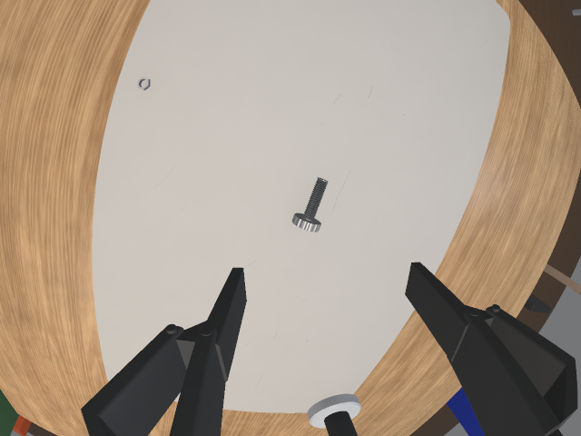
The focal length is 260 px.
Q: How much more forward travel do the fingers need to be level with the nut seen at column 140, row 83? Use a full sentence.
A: The gripper's remaining advance to be level with the nut seen at column 140, row 83 is 53 millimeters.
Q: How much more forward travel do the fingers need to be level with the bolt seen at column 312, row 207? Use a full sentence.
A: The gripper's remaining advance to be level with the bolt seen at column 312, row 207 is 70 millimeters.
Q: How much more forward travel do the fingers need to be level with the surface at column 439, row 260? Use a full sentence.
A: The gripper's remaining advance to be level with the surface at column 439, row 260 is 119 millimeters.
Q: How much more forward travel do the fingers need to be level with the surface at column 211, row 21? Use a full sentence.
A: The gripper's remaining advance to be level with the surface at column 211, row 21 is 63 millimeters.
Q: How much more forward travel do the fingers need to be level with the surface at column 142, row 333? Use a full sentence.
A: The gripper's remaining advance to be level with the surface at column 142, row 333 is 61 millimeters.
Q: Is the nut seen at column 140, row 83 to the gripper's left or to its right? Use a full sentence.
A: Measured against the claw, the nut seen at column 140, row 83 lies left.
